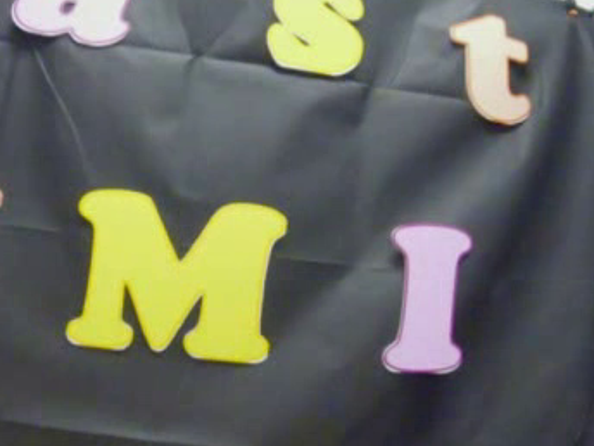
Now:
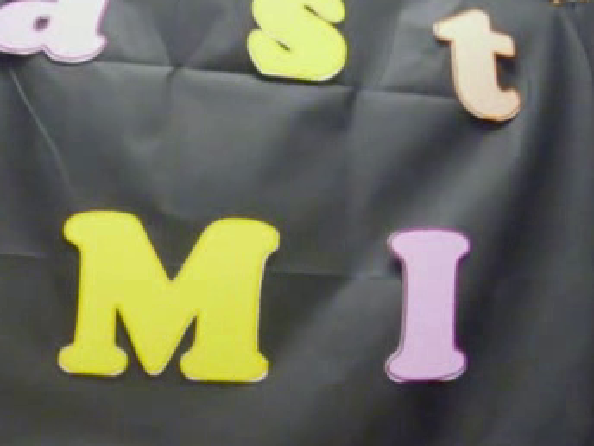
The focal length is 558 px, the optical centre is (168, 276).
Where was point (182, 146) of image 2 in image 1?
[198, 131]
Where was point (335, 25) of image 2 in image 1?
[354, 22]
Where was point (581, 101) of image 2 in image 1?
[590, 109]
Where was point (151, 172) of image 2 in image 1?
[166, 154]
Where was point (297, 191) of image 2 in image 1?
[307, 181]
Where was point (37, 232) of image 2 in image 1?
[52, 207]
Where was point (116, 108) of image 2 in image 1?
[136, 91]
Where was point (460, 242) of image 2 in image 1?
[462, 240]
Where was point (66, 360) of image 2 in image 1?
[73, 332]
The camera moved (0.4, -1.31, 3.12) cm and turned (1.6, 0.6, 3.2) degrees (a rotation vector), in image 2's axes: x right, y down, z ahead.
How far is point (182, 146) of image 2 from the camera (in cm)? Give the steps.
Match in image 1: (198, 131)
Lens distortion: too large to triangulate
Depth ≈ 91.6 cm
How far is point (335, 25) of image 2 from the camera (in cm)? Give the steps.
Match in image 1: (354, 22)
Lens distortion: too large to triangulate
Depth ≈ 91.9 cm
